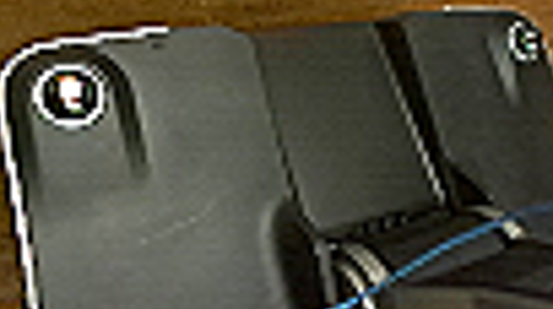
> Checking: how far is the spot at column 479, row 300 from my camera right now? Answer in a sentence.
In camera coordinates, the spot at column 479, row 300 has a depth of 0.294 metres.
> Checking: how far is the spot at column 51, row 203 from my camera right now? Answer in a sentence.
In camera coordinates, the spot at column 51, row 203 has a depth of 0.432 metres.
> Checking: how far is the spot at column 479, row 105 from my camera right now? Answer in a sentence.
In camera coordinates, the spot at column 479, row 105 has a depth of 0.578 metres.
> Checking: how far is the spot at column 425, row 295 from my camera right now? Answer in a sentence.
In camera coordinates, the spot at column 425, row 295 has a depth of 0.338 metres.
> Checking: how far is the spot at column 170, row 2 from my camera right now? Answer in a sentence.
In camera coordinates, the spot at column 170, row 2 has a depth of 0.784 metres.
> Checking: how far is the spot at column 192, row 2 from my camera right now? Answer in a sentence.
In camera coordinates, the spot at column 192, row 2 has a depth of 0.792 metres.
